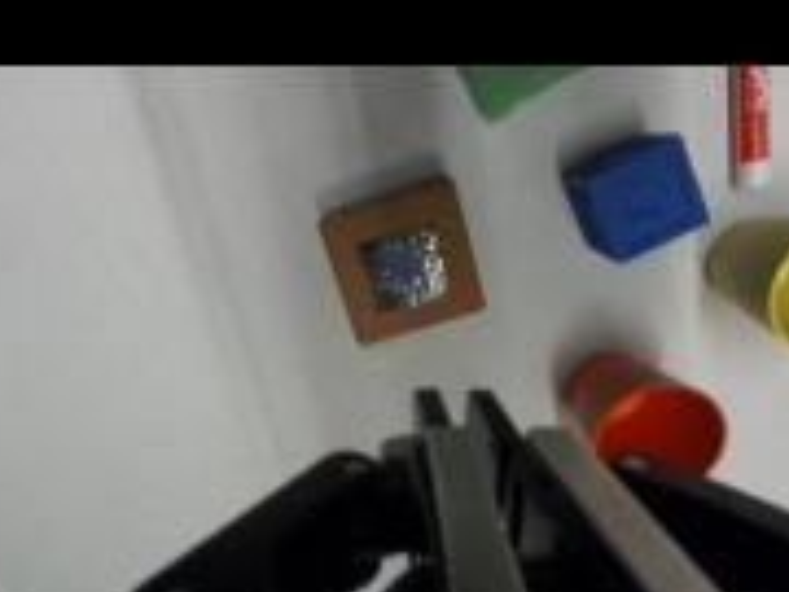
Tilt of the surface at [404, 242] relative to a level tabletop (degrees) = 2 degrees
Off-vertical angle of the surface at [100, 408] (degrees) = 90 degrees
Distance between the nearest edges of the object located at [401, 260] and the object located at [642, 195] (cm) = 6.8 cm
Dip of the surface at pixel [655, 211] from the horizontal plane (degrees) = 1 degree
